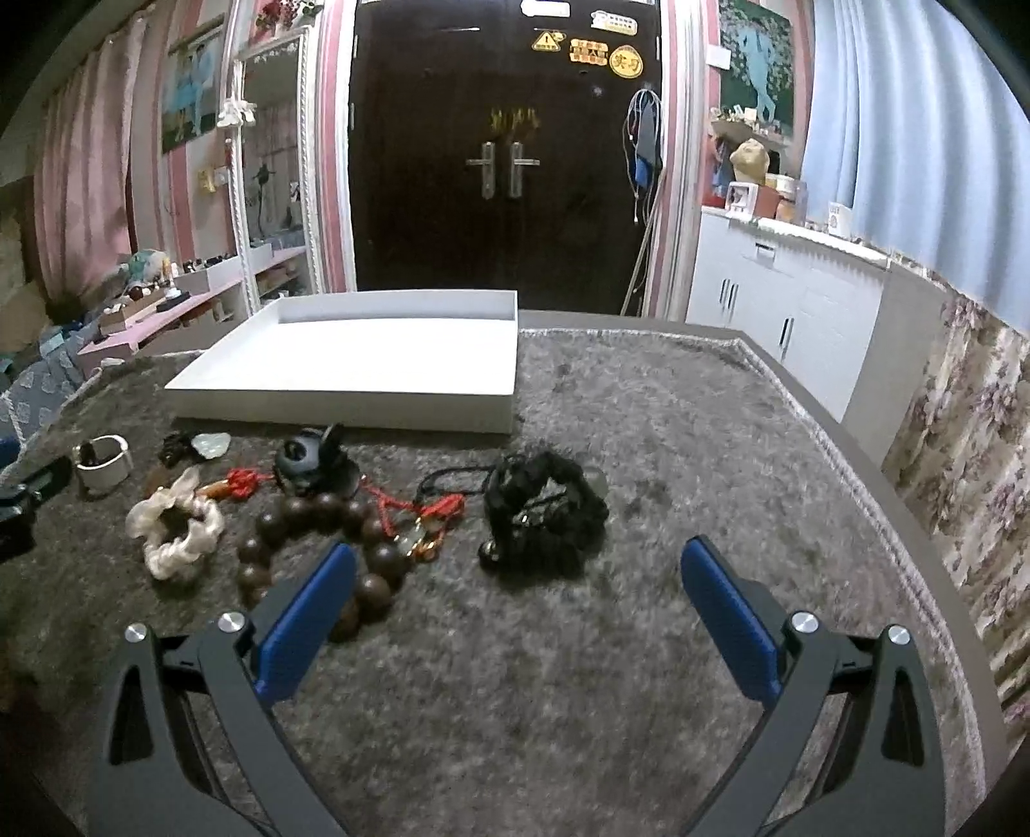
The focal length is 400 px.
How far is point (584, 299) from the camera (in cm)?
189.5
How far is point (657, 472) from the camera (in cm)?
25.6
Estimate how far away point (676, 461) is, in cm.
26.7
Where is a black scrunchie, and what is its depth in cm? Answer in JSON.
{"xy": [548, 536], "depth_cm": 19.7}
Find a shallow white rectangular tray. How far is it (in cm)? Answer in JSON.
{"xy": [373, 358], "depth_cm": 37.7}
